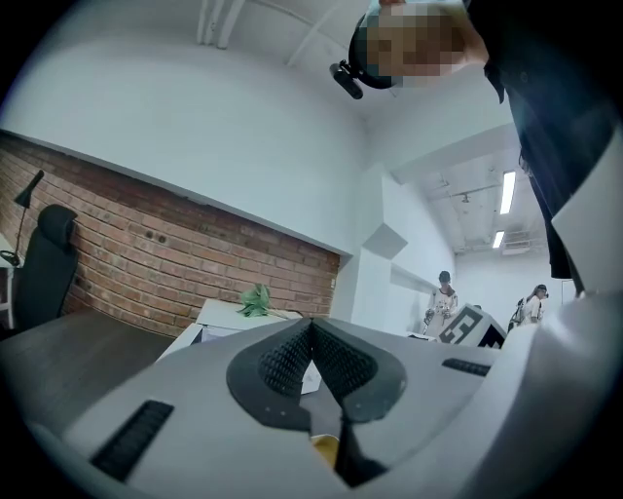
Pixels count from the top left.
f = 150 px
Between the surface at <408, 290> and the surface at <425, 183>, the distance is 1.87 m.
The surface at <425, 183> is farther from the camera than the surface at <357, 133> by 0.78 m.
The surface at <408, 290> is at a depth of 1.68 m.
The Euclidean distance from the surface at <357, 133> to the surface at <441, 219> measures 3.04 m.
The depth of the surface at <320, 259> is 0.97 m.
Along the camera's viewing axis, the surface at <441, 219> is 2.77 m out.
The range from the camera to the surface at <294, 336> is 0.08 m.
